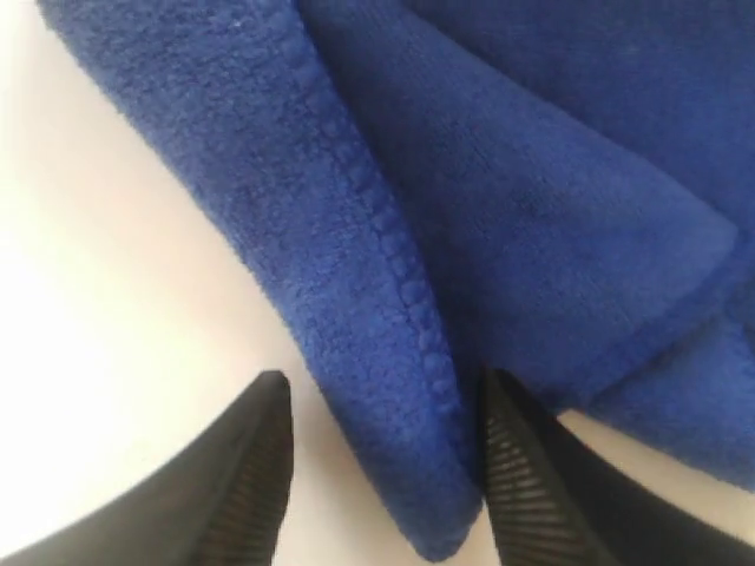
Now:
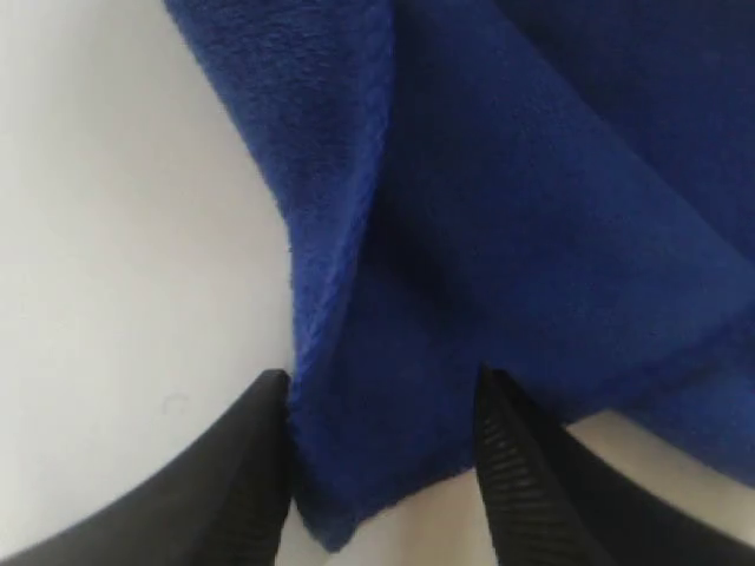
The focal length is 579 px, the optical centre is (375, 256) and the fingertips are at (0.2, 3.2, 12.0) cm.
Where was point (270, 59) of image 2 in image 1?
[179, 91]
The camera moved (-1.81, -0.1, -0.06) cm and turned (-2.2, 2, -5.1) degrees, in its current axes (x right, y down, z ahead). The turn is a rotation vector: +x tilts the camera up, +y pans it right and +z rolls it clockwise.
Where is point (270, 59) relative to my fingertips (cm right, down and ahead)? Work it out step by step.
Match in image 1: (179, 91)
Lens distortion: small
Without the rotation = (179, 91) rotated by (2.2, -2, 5.1) degrees = (171, 46)
Shift in x = 171 − 270 = -99 px
Pixels from centre = 171 − 375 = -204 px
Depth = (focal length × move right − pixels from centre × move ahead) ÷ shift = (579 × (-1.81) − (-204) × (-0.06)) ÷ (-99) = (-1047.99 − 12.24) ÷ (-99) = -1060.23 ÷ (-99) = 10.7 cm
Right of the camera = (x − centre x) × depth ÷ focal length = (270 − 375) × 10.7 ÷ 579 = -1.9 cm
Down from the camera = (y − centre y) × depth ÷ focal length = (59 − 256) × 10.7 ÷ 579 = -3.6 cm
Offset = (right, down, depth) − fingertips = (-1.9, -3.6, 10.7) − (0.2, 3.2, 12.0) = (-2.1, -6.8, -1.3) cm
Between the fingers? no
